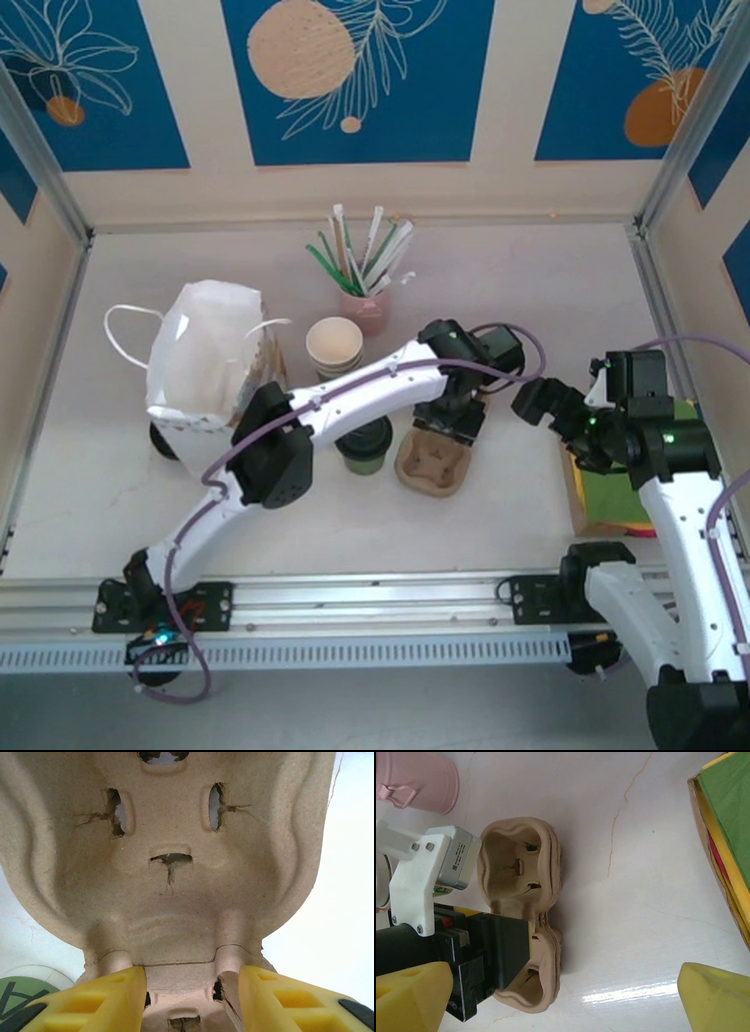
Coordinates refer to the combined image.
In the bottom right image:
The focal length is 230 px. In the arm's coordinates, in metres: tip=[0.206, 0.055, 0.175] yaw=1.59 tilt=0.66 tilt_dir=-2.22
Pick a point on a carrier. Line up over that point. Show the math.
Carrier: at (525, 869)
Going straight down, the gripper lands at: (648, 914)
Error right in the picture ≈ -0.143 m
Error up in the picture ≈ 0.047 m
Picture right, in the arm's axes = (cos(yaw), sin(yaw)) = (cos(1.59), sin(1.59)) = (-0.019, 1.000)
Picture up, in the arm's axes = (-sin(yaw), cos(yaw)) = (-1.000, -0.019)
Move = error right × picture right + error up × picture up = -0.143 × (-0.019, 1.000) + 0.047 × (-1.000, -0.019) = (-0.044, -0.144) m
Goal = tip + move = (0.206, 0.055) + (-0.044, -0.144) = (0.162, -0.089) m
Distance to move = √((-0.044)² + (-0.144)²) = 0.151 m
Lined up already (within 0.02 m)? 0.151 ≥ 0.02, so no
